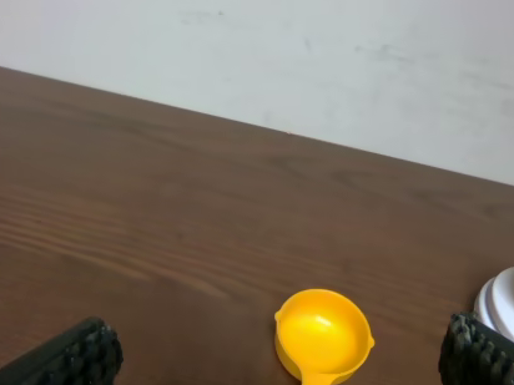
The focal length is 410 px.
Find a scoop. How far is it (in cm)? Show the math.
Location: (321, 340)
Edges: (282, 363), (373, 344)
Size in pixels = sqrt((373 - 282)^2 + (363 - 344)^2) = 93 px
Actual size ≈ 6.1 cm
Distance = focal length * actual size / size in pixels = 410 * 6.1 / 93 = 26.9 cm
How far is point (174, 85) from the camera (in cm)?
59.6
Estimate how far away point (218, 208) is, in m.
0.416
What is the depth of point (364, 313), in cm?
33.5
